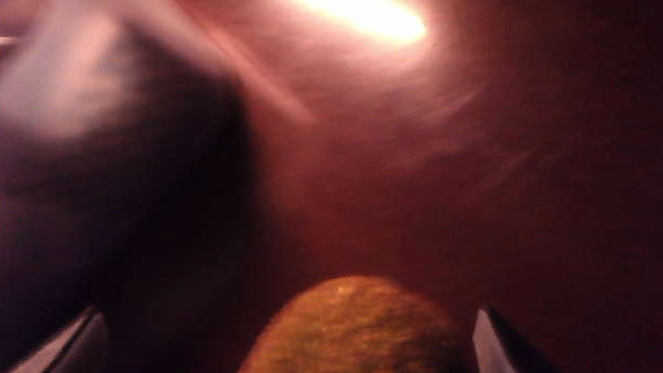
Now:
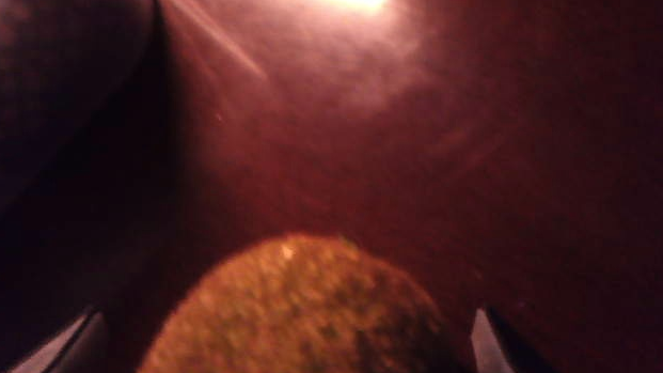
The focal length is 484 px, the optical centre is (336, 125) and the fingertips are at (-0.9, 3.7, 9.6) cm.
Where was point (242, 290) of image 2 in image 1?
[311, 316]
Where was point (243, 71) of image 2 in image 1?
[304, 131]
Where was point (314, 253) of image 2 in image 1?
[362, 290]
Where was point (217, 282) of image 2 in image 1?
[292, 312]
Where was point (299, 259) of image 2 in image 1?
[351, 294]
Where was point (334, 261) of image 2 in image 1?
[377, 295]
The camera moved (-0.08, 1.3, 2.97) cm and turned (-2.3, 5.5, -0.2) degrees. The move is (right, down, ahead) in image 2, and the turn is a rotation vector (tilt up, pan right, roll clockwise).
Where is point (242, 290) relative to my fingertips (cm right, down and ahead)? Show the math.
In image 1: (311, 316)
Lens distortion: small
Without the rotation = (311, 316) rotated by (2.3, -5.5, 0.2) degrees = (264, 295)
Disparity in x = 264 - 242 = 22 px
Pixels from centre = 264 - 336 = -72 px
Depth = (focal length * move right - pixels from centre * move ahead) / disparity = (484 * (-0.08) - (-72) * 2.97) / 22 = (-38.72 - (-213.84)) / 22 = 175.12 / 22 = 8.0 cm
Right of the camera = (x - centre x) * depth / focal length = (242 - 336) * 8.0 / 484 = -1.6 cm
Down from the camera = (y - centre y) * depth / focal length = (290 - 125) * 8.0 / 484 = 2.7 cm
From the fingertips = (right, down, depth) - fingertips = (-1.6, 2.7, 8.0) - (-0.9, 3.7, 9.6) = (-0.7, -1.0, -1.6) cm
Would the fingertips close on that exact spot? maybe
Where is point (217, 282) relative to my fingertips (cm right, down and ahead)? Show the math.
In image 1: (292, 312)
Lens distortion: small
Without the rotation = (292, 312) rotated by (2.3, -5.5, 0.2) degrees = (245, 292)
Disparity in x = 245 - 217 = 28 px
Pixels from centre = 245 - 336 = -91 px
Depth = (focal length * move right - pixels from centre * move ahead) / disparity = (484 * (-0.08) - (-91) * 2.97) / 28 = (-38.72 - (-270.27)) / 28 = 231.55 / 28 = 8.3 cm
Right of the camera = (x - centre x) * depth / focal length = (217 - 336) * 8.3 / 484 = -2.0 cm
Down from the camera = (y - centre y) * depth / focal length = (282 - 125) * 8.3 / 484 = 2.7 cm
From the fingertips = (right, down, depth) - fingertips = (-2.0, 2.7, 8.3) - (-0.9, 3.7, 9.6) = (-1.1, -1.0, -1.3) cm
Would the fingertips close on that exact spot? maybe
